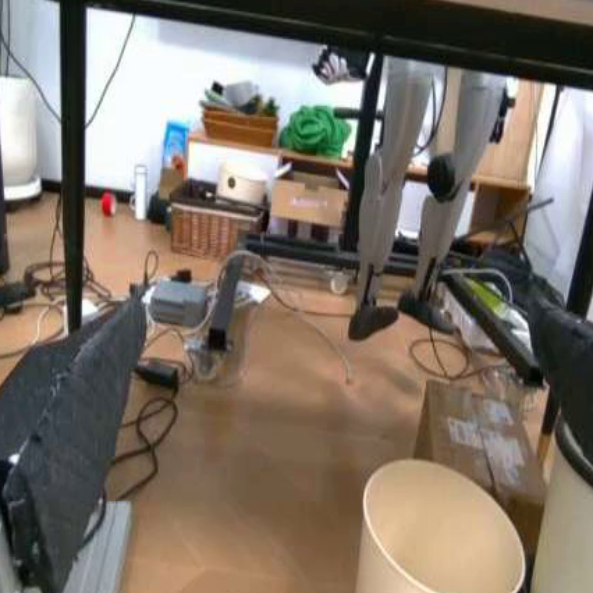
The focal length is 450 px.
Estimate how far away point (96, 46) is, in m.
2.497
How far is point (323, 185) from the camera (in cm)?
223.2
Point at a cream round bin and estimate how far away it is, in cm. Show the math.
Pixel: (439, 551)
Endpoints: (362, 531), (517, 531)
Size in pixels = 517 - 362 = 155 px
Real size ≈ 23.3 cm
Depth = focal length · real size / size in pixels = 450 · 23.3 / 155 = 67.6 cm
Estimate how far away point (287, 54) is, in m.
2.498
